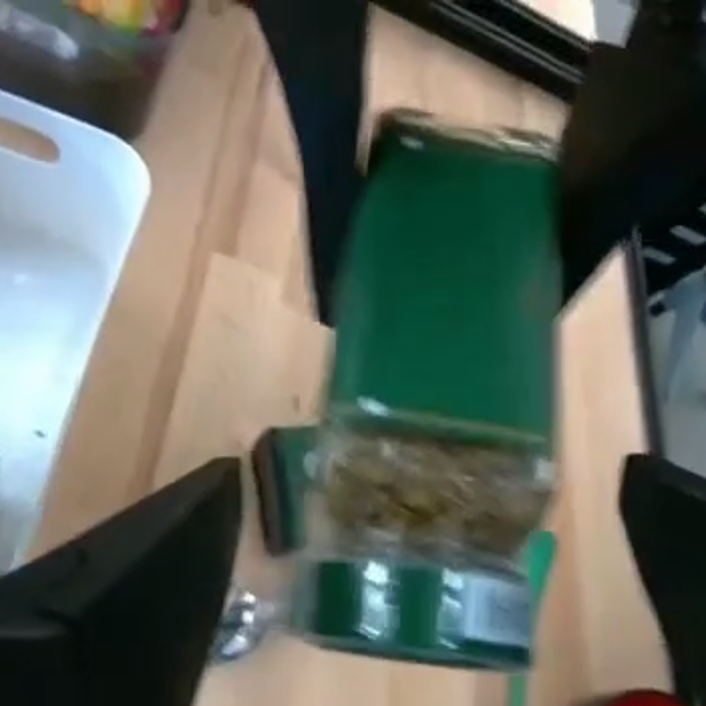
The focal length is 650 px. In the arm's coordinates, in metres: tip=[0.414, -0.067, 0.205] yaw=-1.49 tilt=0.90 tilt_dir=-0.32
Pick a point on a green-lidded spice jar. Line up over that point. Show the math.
Green-lidded spice jar: at (429, 501)
Where the gripper would land: (434, 481)
Offset right in the image: about 0.000 m
Offset up in the image: about -0.004 m
Image right, in the arm's axes = (cos(yaw), sin(yaw)) = (cos(-1.49), sin(-1.49)) = (0.081, -0.997)
Image up, in the arm's axes = (-sin(yaw), cos(yaw)) = (0.997, 0.081)
Move = offset right * image right + offset up * image up = 0.000 * (0.081, -0.997) + (-0.004) * (0.997, 0.081) = (-0.004, 0.000) m
Goal = tip + move = (0.414, -0.067) + (-0.004, 0.000) = (0.410, -0.067) m
Length of the move = sqrt((-0.004)^2 + 0.000^2) = 0.004 m
Lined up to begin with (within 0.02 m)? 0.004 < 0.02, so yes
